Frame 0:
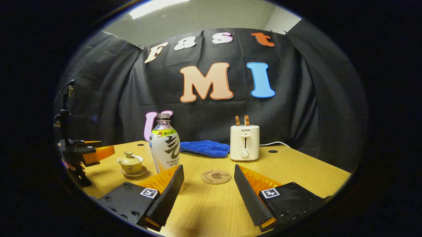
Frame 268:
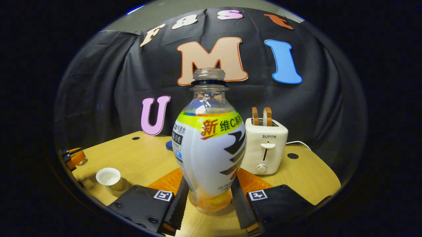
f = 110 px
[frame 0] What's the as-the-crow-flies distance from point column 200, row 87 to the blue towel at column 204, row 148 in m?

Somewhere around 0.444 m.

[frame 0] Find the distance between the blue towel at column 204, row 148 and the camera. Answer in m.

0.499 m from the camera.

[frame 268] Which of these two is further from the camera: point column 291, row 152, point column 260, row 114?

Point column 260, row 114, I'd say.

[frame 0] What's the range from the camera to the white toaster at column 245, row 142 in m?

It's about 0.384 m away.

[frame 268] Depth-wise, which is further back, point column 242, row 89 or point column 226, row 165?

Point column 242, row 89 is further away.

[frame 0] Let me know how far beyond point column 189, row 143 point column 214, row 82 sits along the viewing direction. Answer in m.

Close to 0.105 m.

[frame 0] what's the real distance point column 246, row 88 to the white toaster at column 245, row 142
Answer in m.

~0.412 m

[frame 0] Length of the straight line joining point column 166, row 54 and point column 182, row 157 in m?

Roughly 1.056 m.

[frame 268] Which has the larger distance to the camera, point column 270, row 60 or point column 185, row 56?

Point column 185, row 56 lies farther out.

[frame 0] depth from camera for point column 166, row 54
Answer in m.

I'd estimate 0.779 m.

